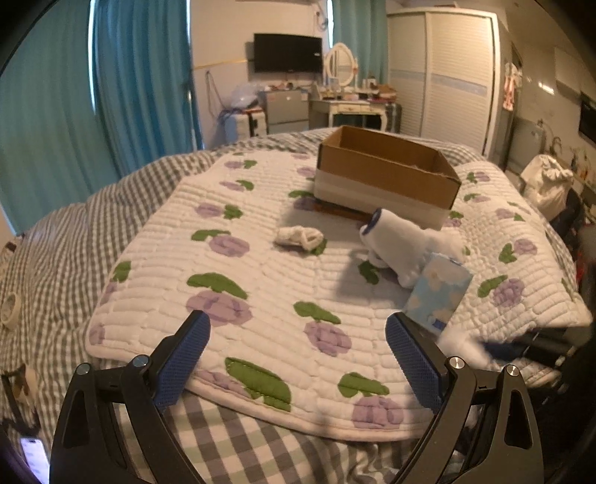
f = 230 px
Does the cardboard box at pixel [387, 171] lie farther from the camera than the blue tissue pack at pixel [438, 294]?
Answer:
yes
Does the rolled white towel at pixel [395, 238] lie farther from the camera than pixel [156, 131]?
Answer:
no
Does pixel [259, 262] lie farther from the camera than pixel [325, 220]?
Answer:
no
